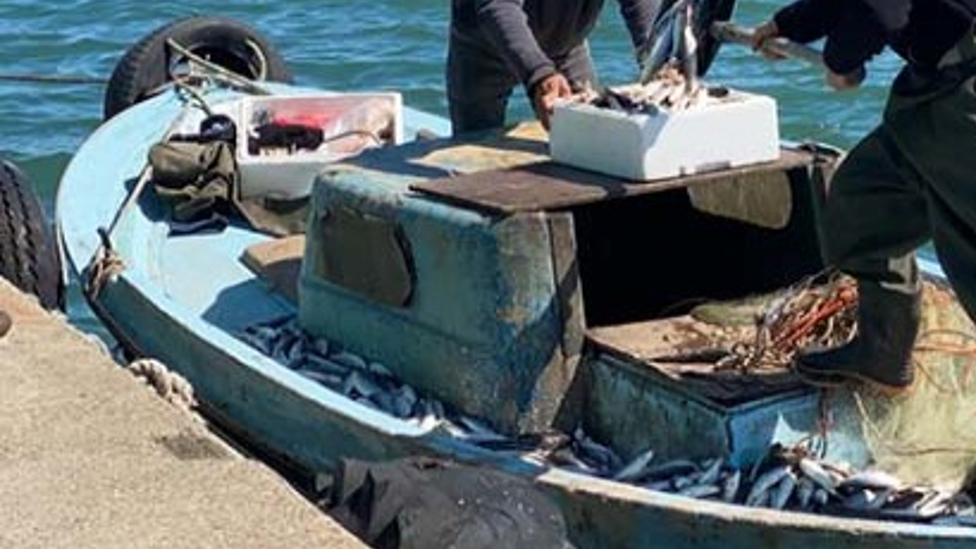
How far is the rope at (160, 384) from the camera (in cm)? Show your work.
Edges: (136, 359), (197, 407)
Physical size ~ 20.9 cm
Size in the image = sqrt((197 - 136)**2 + (407 - 359)**2) = 78 px
Focal length ~ 4980 px
Depth = focal length * physical size / size in the image = 4980 * 20.9 / 78 = 1334.4 cm
